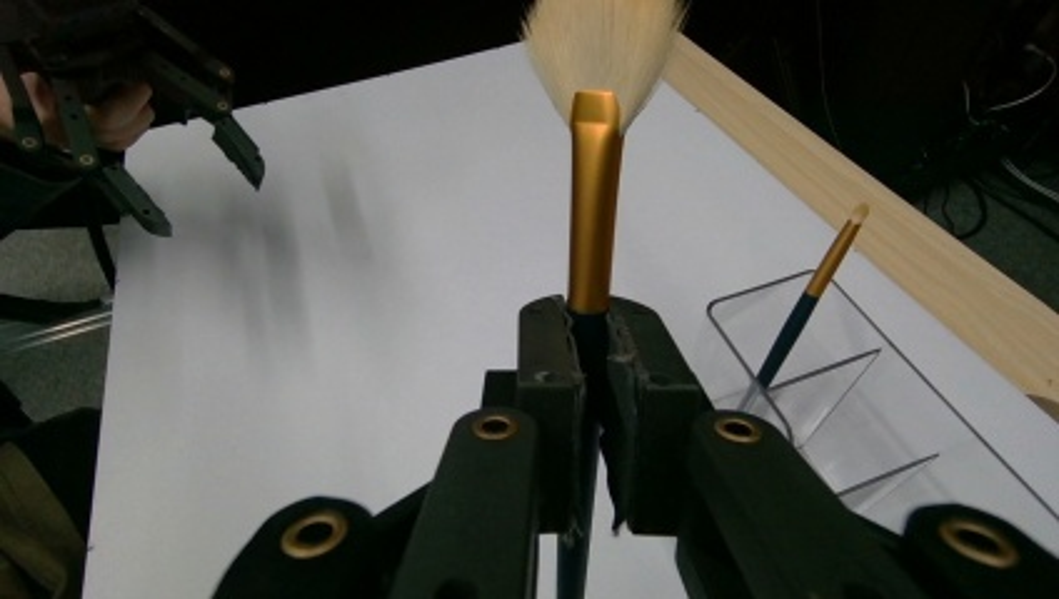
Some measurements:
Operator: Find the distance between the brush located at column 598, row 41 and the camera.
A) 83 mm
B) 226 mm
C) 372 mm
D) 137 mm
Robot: A
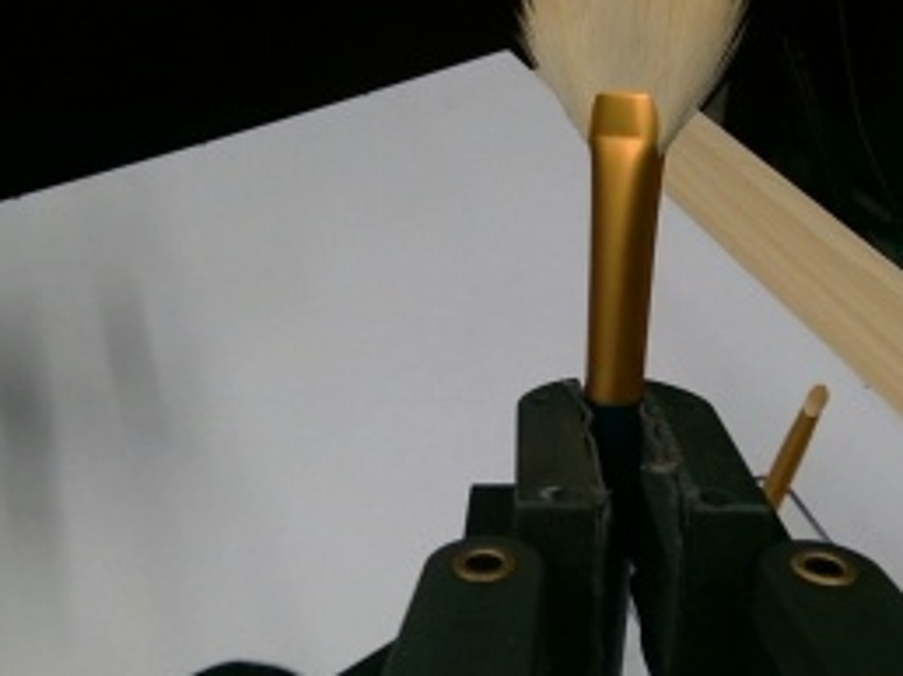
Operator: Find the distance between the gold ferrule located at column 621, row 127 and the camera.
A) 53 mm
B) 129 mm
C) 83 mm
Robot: C
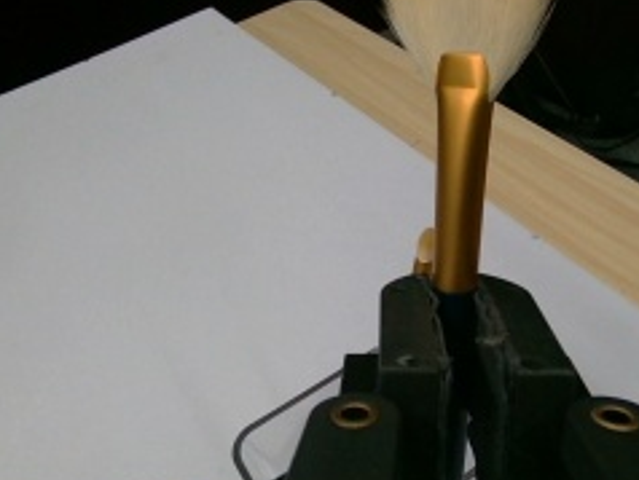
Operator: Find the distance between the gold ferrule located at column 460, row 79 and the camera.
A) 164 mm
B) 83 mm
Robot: B
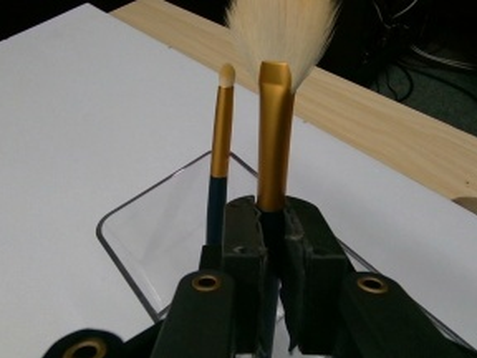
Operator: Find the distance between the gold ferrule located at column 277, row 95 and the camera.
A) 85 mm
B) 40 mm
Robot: A
